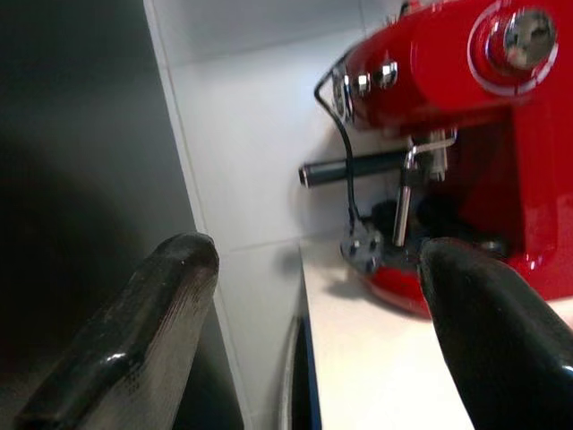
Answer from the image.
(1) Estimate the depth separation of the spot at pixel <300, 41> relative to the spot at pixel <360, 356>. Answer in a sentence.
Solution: Compared with the spot at pixel <360, 356>, the spot at pixel <300, 41> is farther from the lens by 215 millimetres.
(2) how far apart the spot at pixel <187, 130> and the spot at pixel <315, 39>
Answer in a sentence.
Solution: The distance from the spot at pixel <187, 130> to the spot at pixel <315, 39> is 227 millimetres.
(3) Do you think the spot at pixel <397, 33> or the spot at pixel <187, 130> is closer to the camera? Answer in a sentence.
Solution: In this photo, of the spot at pixel <397, 33> and the spot at pixel <187, 130>, the one closer to the camera is the spot at pixel <397, 33>.
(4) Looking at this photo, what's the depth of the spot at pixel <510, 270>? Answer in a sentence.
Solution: By my estimate, the spot at pixel <510, 270> is 74 millimetres from the camera.
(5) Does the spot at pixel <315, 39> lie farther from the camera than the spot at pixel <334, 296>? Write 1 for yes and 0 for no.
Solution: 1
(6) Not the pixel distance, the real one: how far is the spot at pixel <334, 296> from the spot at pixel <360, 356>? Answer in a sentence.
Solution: A straight line from the spot at pixel <334, 296> to the spot at pixel <360, 356> would be 127 millimetres long.
